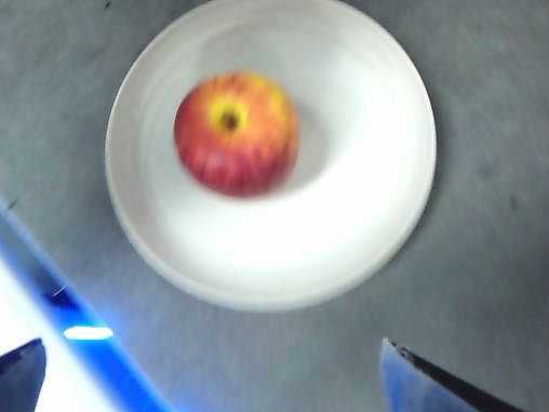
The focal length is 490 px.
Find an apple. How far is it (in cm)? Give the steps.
Position in the image: (236, 121)
Edge pixels: (236, 71), (236, 195)
Apparent size = 195 - 71 = 124 px
Actual size ≈ 6.5 cm
Distance from the camera = focal length · actual size / apparent size = 490 · 6.5 / 124 = 25.7 cm
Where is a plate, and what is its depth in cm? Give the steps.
Position in the image: (289, 248)
Edge pixels: (106, 155), (434, 155)
Apparent size = 434 - 106 = 328 px
Actual size ≈ 20.0 cm
Distance from the camera = focal length · actual size / apparent size = 490 · 20.0 / 328 = 29.9 cm
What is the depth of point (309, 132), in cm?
31.4
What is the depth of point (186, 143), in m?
0.262
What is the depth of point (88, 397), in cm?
32.9
